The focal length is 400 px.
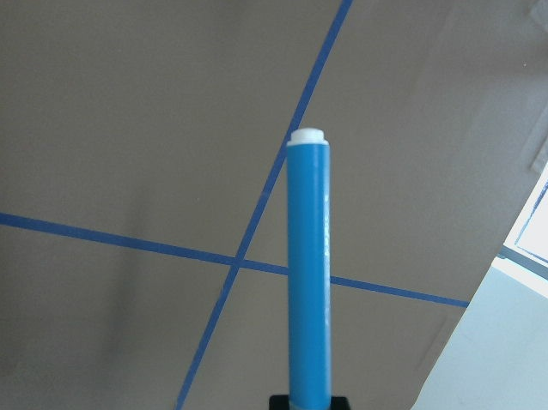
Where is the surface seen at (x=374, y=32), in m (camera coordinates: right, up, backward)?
(0.095, 0.164, -0.374)

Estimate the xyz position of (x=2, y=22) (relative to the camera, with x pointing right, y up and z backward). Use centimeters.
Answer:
(-18.3, 12.3, -26.5)

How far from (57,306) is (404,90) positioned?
1.295 ft

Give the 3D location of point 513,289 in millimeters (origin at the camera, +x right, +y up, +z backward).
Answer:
(584, -207, -965)

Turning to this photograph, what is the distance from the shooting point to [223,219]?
386mm

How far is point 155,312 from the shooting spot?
39.6cm

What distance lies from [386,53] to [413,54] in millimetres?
33

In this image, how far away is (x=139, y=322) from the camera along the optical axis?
0.393 meters

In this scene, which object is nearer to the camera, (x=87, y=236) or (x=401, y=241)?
(x=87, y=236)

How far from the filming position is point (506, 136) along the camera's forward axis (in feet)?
1.619

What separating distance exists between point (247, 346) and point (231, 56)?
31.8 cm

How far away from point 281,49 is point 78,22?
0.159m

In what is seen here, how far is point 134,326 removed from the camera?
393mm

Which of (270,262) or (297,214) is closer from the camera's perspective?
(297,214)

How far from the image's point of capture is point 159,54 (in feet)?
1.016

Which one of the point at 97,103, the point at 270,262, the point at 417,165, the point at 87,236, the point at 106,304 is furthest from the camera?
the point at 417,165

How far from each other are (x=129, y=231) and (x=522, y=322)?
96.2cm

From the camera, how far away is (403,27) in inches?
15.08

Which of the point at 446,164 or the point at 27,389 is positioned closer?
the point at 27,389

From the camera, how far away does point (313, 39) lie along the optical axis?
35.4 cm

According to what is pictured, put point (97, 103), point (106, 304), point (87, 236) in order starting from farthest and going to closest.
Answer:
point (106, 304), point (87, 236), point (97, 103)

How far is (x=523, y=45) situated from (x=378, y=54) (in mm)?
198

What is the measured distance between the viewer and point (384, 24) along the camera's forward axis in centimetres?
37.4
